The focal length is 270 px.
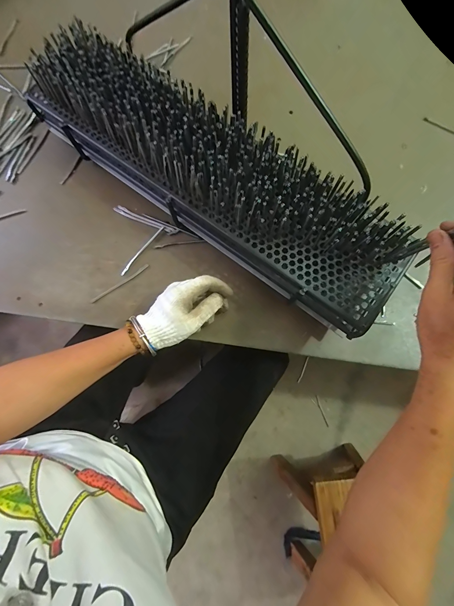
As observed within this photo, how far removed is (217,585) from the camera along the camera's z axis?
790mm

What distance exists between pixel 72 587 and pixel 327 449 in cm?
87.4

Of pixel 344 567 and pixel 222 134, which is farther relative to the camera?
pixel 222 134

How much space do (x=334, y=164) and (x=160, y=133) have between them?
34.0 centimetres

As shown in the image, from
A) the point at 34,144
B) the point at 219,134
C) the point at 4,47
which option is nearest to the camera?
the point at 219,134

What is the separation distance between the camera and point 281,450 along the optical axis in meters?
0.884

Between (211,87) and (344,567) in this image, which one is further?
(211,87)

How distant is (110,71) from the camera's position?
1.225 ft

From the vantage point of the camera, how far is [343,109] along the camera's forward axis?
0.532 meters

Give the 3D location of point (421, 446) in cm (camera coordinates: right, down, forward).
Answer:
(17.0, 12.5, 23.7)

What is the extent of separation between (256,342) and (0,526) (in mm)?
319

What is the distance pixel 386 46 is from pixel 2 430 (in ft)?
2.958

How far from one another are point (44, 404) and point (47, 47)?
0.486 m

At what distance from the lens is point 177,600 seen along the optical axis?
2.592ft

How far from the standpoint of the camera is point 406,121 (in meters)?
0.512

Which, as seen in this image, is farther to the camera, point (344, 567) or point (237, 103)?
point (237, 103)

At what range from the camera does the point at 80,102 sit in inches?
14.68

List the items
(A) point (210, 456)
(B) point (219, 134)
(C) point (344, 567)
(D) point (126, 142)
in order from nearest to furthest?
(C) point (344, 567) → (B) point (219, 134) → (D) point (126, 142) → (A) point (210, 456)

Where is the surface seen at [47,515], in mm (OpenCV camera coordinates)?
(-152, 181, 231)

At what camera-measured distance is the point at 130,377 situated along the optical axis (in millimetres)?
532

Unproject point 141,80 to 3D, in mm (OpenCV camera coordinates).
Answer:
(-114, -299, 365)

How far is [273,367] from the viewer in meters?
0.471

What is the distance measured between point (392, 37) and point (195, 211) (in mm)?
593
